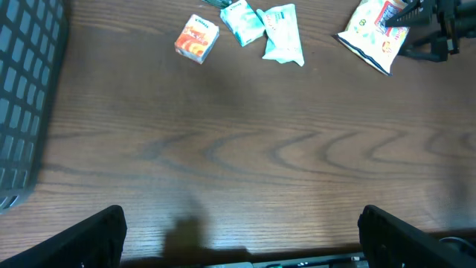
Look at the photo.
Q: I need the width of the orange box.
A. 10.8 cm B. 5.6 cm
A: B
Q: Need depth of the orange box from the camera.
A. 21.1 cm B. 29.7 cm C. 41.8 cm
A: C
